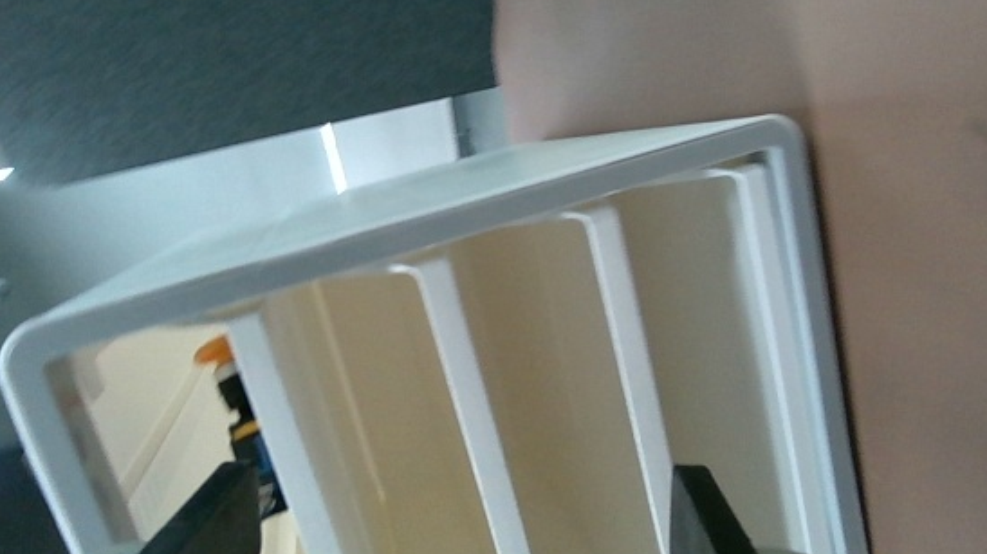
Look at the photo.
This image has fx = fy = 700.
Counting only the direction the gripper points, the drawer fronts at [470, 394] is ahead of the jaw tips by nine centimetres.
